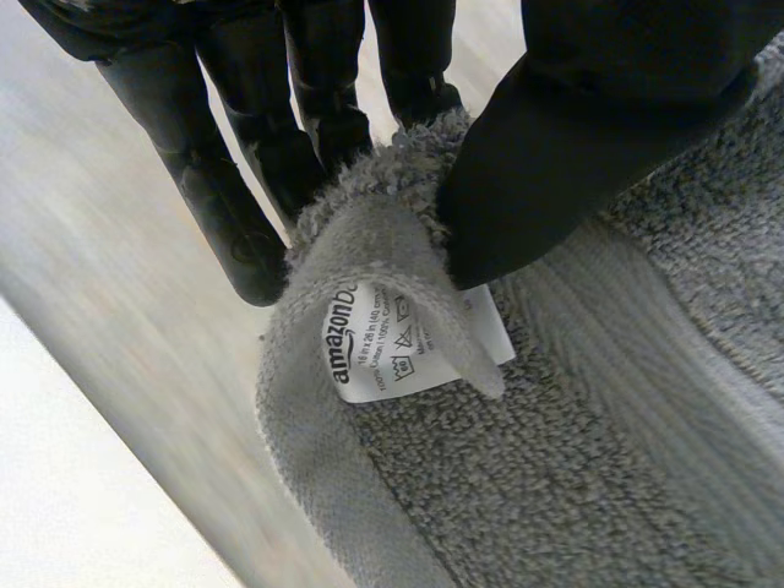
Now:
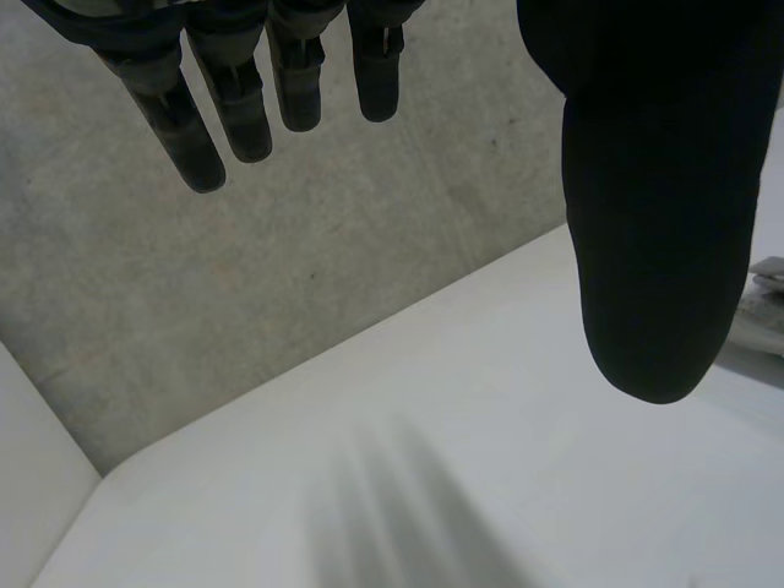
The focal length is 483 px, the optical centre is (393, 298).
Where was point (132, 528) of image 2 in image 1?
out of view
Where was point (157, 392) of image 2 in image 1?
out of view
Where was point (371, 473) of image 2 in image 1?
out of view
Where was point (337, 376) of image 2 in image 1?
out of view
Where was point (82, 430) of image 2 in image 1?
out of view
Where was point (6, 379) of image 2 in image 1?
out of view
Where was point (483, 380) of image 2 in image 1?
out of view
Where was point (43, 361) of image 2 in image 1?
out of view
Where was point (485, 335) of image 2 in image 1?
out of view
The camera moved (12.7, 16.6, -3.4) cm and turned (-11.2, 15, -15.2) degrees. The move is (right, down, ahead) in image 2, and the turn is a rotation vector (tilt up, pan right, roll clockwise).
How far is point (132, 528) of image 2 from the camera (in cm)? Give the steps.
Match in image 1: out of view, so can't triangulate
Depth ~ 42.0 cm
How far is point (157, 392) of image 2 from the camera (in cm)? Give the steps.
Match in image 1: out of view, so can't triangulate
Depth ~ 61.8 cm
